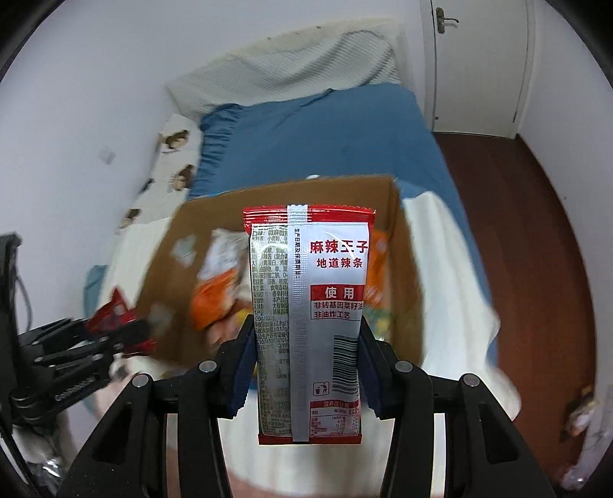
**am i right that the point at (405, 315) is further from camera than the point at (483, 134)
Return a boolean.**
false

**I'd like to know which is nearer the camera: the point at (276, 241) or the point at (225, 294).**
the point at (276, 241)

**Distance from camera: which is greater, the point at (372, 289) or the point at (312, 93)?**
the point at (312, 93)

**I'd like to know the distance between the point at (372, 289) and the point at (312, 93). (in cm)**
roughly 132.7 cm

